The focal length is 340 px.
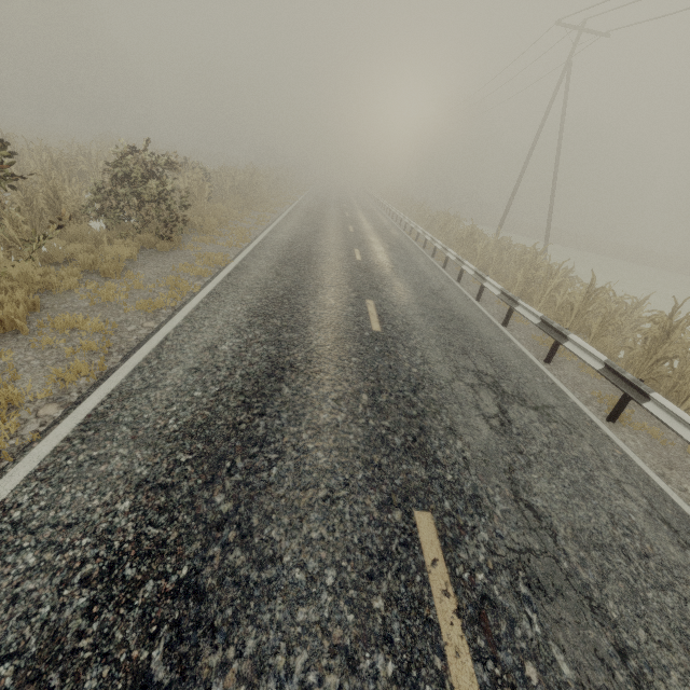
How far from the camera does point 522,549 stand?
3184mm

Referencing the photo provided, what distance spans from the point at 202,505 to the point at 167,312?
14.7 feet

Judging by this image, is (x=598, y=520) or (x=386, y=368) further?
(x=386, y=368)

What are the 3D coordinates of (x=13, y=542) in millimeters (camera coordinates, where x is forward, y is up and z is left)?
(2504, -1436, 2406)

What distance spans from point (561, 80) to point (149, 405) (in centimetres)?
2618

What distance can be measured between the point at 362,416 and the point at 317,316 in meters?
3.10

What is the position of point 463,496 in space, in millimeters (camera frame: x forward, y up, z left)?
(3592, -1577, -1229)

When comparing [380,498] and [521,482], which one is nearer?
[380,498]

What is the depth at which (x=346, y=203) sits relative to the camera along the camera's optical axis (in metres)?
30.4

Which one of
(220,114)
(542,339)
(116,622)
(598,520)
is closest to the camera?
(116,622)

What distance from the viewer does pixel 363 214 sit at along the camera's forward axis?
25609 mm

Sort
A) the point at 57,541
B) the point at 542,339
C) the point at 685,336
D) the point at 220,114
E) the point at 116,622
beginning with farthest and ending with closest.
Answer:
the point at 220,114 > the point at 542,339 > the point at 685,336 > the point at 57,541 > the point at 116,622

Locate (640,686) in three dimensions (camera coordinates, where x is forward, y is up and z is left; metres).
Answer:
(2.41, -2.39, -2.07)

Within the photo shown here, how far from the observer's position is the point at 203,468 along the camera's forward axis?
10.9ft

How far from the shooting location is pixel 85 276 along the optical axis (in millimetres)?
7180

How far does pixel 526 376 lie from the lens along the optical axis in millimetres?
6625

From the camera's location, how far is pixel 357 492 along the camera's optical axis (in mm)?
3379

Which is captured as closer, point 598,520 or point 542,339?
point 598,520

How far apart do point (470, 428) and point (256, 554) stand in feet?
10.3

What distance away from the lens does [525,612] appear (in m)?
2.69

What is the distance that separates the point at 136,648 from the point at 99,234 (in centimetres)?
1012
